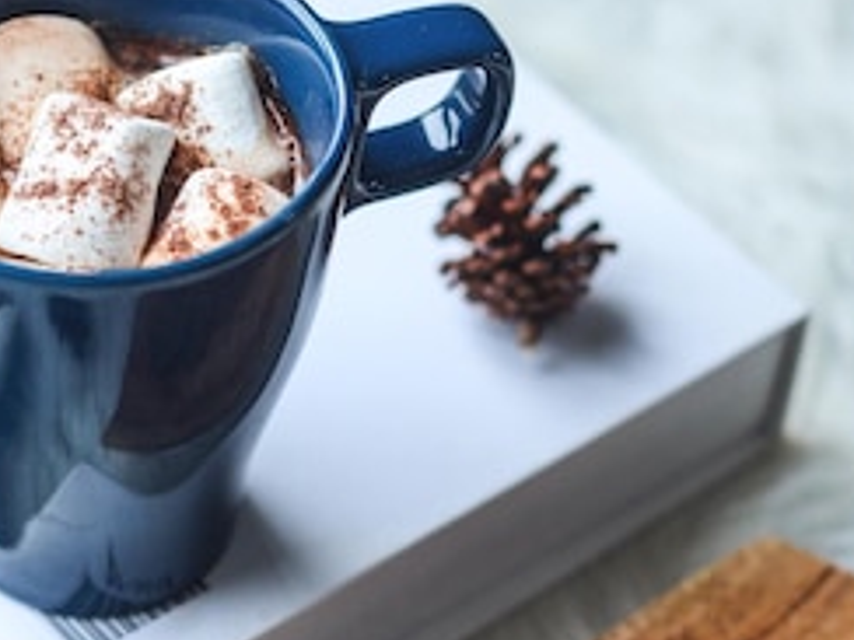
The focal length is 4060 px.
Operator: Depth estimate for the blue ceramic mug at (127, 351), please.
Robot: 68.2 cm
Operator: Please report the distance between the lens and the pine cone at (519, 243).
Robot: 79.3 cm
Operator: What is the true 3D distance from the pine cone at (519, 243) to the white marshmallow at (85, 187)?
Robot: 13.6 cm
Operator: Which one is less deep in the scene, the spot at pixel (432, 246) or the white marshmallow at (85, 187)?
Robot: The white marshmallow at (85, 187)
